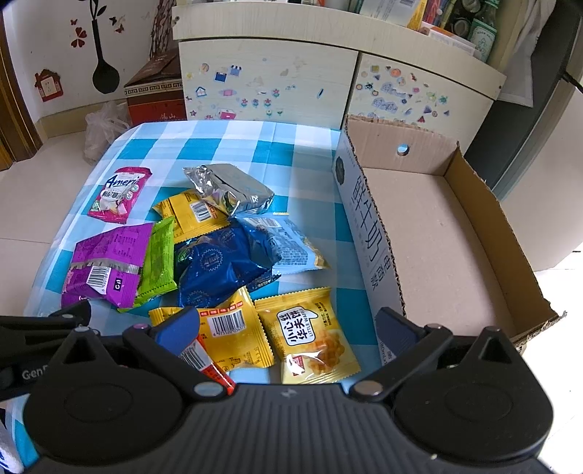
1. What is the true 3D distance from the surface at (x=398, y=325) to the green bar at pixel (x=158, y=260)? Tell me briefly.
Around 0.199 metres, point to point.
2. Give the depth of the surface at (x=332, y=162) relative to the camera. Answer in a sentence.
I'd say 0.366 metres.
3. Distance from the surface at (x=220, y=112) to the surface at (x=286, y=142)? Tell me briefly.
0.128 metres or so.
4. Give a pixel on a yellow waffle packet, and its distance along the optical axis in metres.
(x=312, y=334), 0.216 metres
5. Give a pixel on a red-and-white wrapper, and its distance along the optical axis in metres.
(x=204, y=363), 0.160 metres
